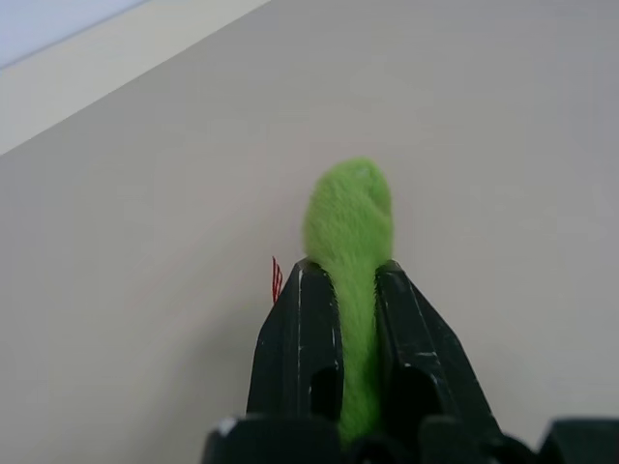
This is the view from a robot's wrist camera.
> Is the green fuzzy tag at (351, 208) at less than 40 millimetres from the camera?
nope
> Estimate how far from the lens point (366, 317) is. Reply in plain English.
The estimated depth of point (366, 317) from the camera is 73 millimetres.
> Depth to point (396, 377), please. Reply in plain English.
In camera coordinates, point (396, 377) has a depth of 62 millimetres.
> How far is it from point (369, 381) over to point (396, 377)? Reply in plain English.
The distance from point (369, 381) to point (396, 377) is 7 millimetres.
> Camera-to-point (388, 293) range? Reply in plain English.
From the lens, point (388, 293) is about 73 millimetres away.
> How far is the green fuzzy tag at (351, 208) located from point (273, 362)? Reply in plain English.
The vector from the green fuzzy tag at (351, 208) to point (273, 362) has a length of 39 millimetres.
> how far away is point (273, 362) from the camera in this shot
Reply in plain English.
From the viewpoint of this photo, point (273, 362) is 64 millimetres away.
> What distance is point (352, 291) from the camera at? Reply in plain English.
The image puts point (352, 291) at a depth of 75 millimetres.
